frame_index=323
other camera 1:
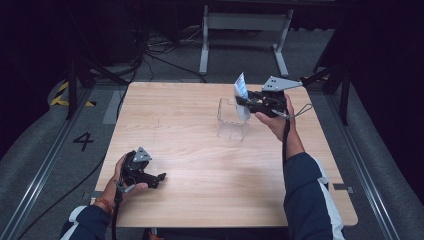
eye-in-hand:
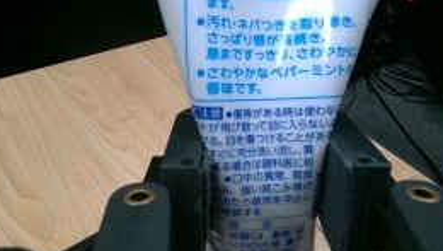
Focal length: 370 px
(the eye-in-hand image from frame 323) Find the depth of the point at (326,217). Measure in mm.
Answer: approx. 88 mm
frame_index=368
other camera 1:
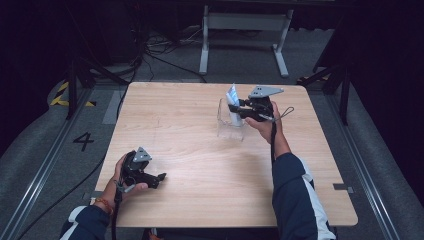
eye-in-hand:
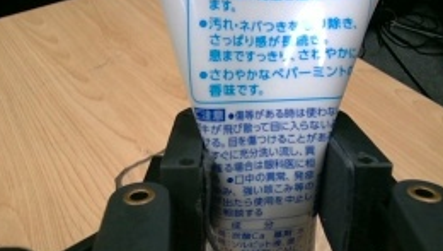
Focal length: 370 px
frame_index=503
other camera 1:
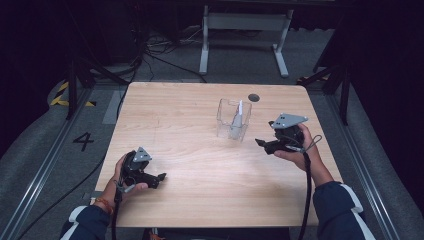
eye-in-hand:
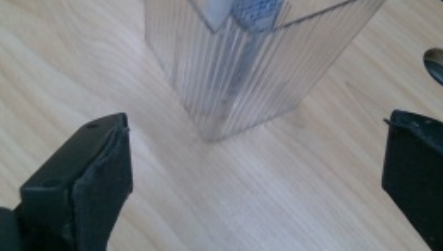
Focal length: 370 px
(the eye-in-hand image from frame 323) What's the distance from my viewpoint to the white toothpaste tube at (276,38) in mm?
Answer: approx. 74 mm
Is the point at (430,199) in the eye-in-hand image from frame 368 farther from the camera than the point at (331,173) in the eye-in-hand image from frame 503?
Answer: no
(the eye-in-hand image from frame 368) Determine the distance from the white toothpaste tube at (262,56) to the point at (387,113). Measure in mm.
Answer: approx. 294 mm
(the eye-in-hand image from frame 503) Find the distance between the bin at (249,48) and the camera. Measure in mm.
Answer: approx. 160 mm
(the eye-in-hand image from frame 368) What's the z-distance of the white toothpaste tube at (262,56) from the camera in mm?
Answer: approx. 75 mm
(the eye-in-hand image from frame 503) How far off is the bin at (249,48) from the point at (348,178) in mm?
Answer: approx. 131 mm
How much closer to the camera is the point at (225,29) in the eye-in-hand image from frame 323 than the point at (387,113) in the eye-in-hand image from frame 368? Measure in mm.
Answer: 260 mm
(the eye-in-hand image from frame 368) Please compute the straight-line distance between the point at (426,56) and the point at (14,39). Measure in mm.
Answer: approx. 1669 mm
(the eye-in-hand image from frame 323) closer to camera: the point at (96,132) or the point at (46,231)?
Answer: the point at (46,231)
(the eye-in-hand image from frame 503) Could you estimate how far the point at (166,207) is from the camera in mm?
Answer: approx. 211 mm
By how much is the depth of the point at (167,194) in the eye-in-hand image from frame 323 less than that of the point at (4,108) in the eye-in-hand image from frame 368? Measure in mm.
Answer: 257 mm
